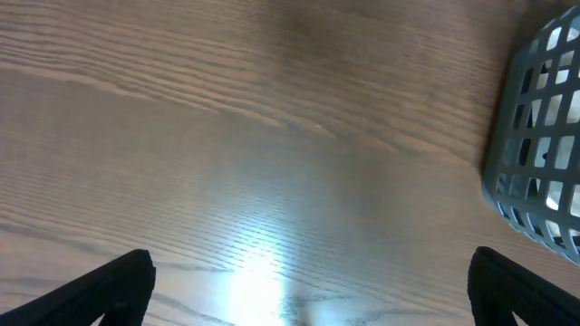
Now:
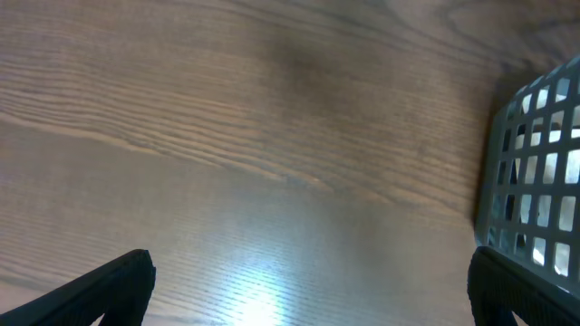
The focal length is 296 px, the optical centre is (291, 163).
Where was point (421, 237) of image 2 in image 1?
[426, 186]
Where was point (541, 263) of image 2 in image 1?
[555, 208]
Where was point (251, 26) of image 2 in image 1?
out of view
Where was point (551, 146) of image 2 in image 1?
[578, 82]
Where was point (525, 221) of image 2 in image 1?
[540, 165]
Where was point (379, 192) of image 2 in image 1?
[384, 139]
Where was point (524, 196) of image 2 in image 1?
[542, 139]
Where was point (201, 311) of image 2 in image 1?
[202, 259]
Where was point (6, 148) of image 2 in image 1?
out of view
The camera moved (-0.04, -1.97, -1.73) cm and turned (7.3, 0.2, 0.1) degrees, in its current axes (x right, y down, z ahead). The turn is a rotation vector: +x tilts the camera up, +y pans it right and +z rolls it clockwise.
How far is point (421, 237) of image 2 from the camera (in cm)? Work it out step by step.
Same point in image 1: (426, 186)
Lens distortion: small
Corrected for the turn = (426, 186) rotated by (-7.3, -0.2, -0.1) degrees = (427, 224)
Disparity in y = 224 - 237 = -13 px
Pixels from centre = 224 - 163 = 61 px
Depth = (focal length * move down - pixels from centre * move ahead) / disparity = (296 * (-1.97) - 61 * (-1.73)) / (-13) = (-583.12 - (-105.53)) / (-13) = -477.59 / (-13) = 36.7 cm
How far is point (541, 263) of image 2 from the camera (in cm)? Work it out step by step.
Same point in image 1: (555, 208)
Lens distortion: small
Corrected for the turn = (555, 208) rotated by (-7.3, -0.2, -0.1) degrees = (561, 247)
Disparity in x = 561 - 541 = 20 px
Pixels from centre = 561 - 291 = 270 px
Depth = (focal length * move right - pixels from centre * move ahead) / disparity = (296 * (-0.04) - 270 * (-1.73)) / 20 = (-11.84 - (-467.1)) / 20 = 455.26 / 20 = 22.8 cm
